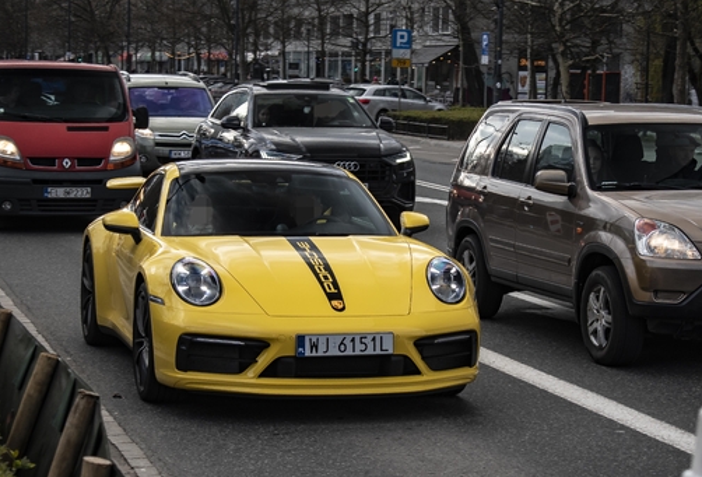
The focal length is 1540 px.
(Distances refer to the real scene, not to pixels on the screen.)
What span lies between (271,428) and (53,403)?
86.4 inches

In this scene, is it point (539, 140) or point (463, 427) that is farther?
point (539, 140)

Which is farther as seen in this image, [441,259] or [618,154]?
[618,154]

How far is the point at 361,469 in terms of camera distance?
6.52 m

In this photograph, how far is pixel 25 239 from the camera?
16.8 metres

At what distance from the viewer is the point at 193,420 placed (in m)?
7.53

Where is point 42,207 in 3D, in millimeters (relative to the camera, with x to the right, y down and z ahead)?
(-3545, -354, 17663)

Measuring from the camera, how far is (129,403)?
788 cm

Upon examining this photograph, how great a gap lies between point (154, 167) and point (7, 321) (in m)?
19.1

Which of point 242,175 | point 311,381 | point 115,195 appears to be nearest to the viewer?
point 311,381

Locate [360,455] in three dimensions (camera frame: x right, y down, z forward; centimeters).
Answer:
(4, 96, 678)

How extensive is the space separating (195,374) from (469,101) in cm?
6131

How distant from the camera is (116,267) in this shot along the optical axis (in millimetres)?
8948

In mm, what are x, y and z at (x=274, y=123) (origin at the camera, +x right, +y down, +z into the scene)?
(-944, -1421, 19034)

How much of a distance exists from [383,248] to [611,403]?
146 cm

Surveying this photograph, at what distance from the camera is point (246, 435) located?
721 centimetres

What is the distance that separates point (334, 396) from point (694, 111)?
4.41m

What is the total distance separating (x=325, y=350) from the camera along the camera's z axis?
24.0ft

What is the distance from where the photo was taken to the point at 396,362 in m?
7.45

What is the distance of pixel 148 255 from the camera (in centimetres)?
821

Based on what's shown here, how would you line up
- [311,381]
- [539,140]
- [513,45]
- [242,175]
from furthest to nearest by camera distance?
[513,45] > [539,140] > [242,175] > [311,381]

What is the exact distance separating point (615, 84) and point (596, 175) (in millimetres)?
63185

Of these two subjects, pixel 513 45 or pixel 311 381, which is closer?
pixel 311 381
